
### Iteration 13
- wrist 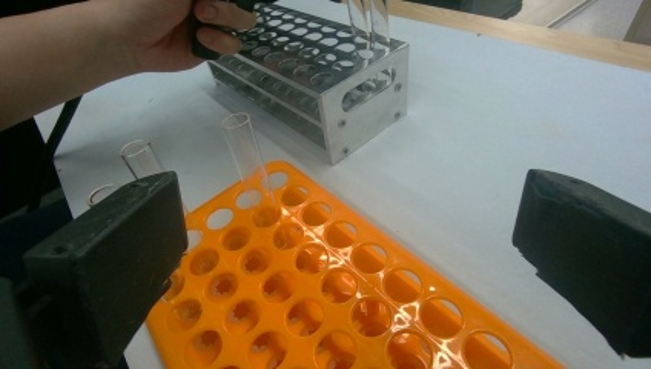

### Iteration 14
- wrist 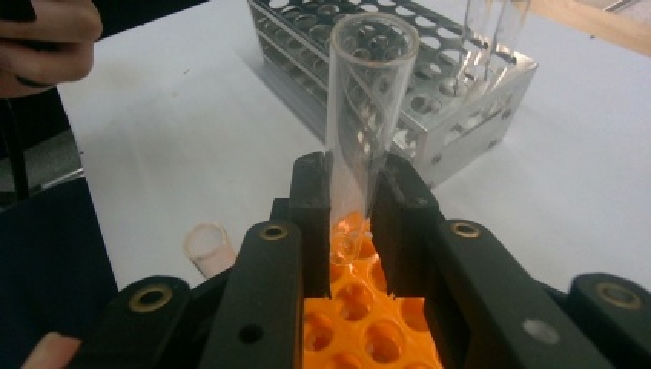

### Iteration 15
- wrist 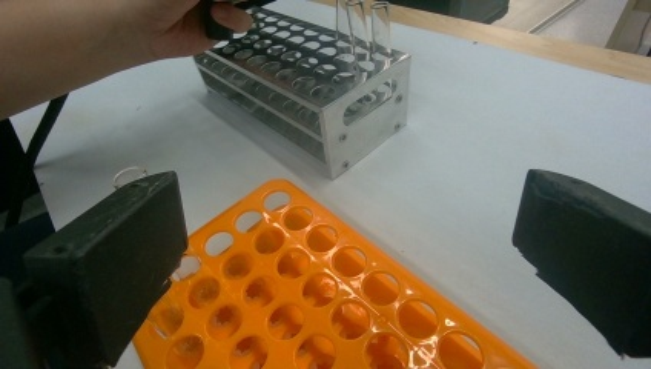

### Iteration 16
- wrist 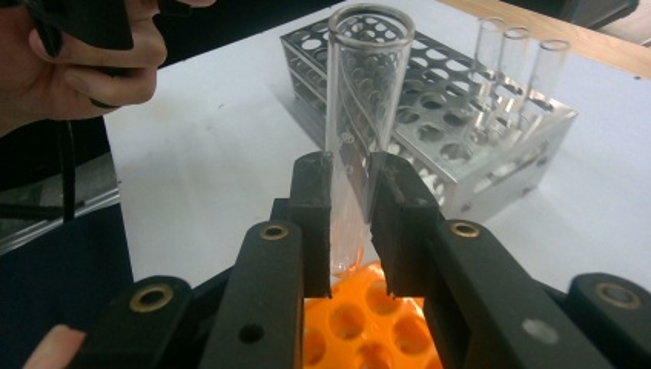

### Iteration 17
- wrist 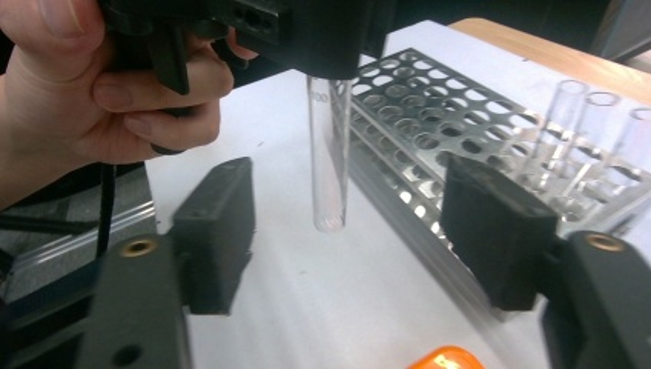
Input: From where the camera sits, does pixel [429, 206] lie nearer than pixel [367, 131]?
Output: yes
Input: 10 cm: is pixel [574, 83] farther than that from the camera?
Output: yes
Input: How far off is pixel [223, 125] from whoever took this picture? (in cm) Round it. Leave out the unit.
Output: 43
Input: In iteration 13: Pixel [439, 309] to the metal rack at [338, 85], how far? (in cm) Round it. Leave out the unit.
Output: 17
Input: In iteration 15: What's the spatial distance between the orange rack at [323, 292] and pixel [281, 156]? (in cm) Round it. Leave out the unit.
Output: 18
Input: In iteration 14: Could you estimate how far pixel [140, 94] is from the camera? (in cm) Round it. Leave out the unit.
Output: 36
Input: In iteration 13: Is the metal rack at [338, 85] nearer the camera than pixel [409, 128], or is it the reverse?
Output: metal rack at [338, 85]
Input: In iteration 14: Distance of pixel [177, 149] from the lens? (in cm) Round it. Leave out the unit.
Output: 30
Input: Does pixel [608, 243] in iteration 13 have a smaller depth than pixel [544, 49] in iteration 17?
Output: yes
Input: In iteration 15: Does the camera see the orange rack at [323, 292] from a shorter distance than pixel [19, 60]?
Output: yes
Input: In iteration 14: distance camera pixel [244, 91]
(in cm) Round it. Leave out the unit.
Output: 35
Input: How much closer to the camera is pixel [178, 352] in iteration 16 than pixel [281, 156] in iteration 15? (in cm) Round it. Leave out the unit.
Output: 27
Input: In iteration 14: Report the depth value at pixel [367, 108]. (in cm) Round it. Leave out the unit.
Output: 7
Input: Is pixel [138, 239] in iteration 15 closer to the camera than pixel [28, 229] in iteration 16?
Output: yes
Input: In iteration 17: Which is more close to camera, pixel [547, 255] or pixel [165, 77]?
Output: pixel [547, 255]
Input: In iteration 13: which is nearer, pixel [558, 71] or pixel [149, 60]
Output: pixel [149, 60]
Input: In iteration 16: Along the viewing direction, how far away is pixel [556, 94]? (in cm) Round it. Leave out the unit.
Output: 33
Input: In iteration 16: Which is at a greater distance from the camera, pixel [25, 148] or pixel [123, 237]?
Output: pixel [25, 148]
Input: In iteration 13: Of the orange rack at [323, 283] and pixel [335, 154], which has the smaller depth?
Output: orange rack at [323, 283]
